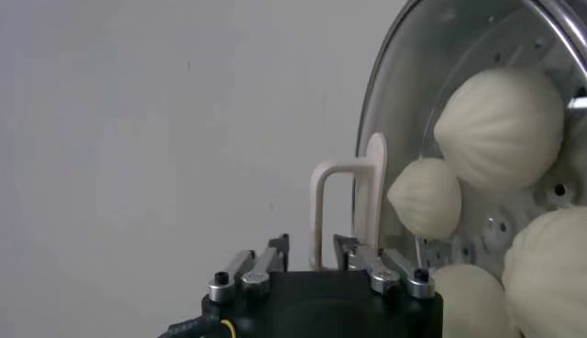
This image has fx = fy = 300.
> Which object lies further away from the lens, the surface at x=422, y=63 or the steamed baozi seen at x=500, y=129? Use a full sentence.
Of the surface at x=422, y=63 and the steamed baozi seen at x=500, y=129, the camera is farther from the surface at x=422, y=63.
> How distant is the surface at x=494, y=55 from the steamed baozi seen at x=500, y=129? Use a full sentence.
The steamed baozi seen at x=500, y=129 and the surface at x=494, y=55 sit about 2.9 inches from each other.
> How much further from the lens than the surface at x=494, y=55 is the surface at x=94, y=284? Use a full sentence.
Compared with the surface at x=494, y=55, the surface at x=94, y=284 is farther from the lens by 12.2 inches.
